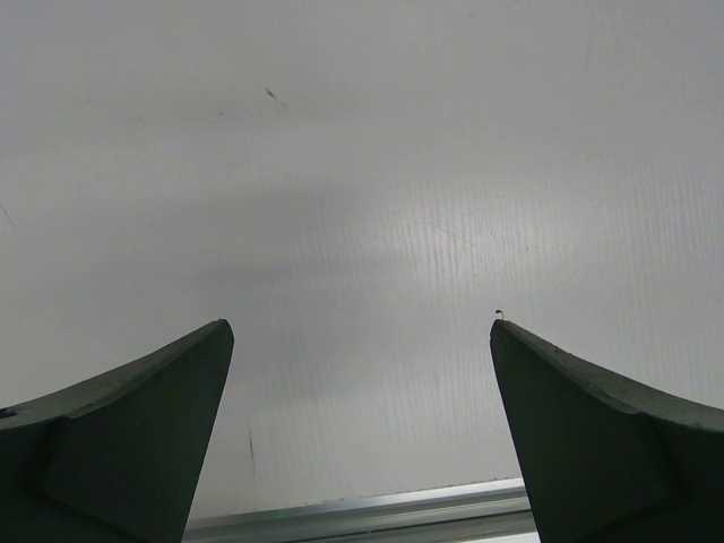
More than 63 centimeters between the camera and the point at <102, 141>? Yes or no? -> No
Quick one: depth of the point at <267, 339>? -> 29.3 centimeters
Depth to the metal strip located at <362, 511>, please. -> 30.6 centimeters
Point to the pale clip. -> The camera can't see the pale clip from here.
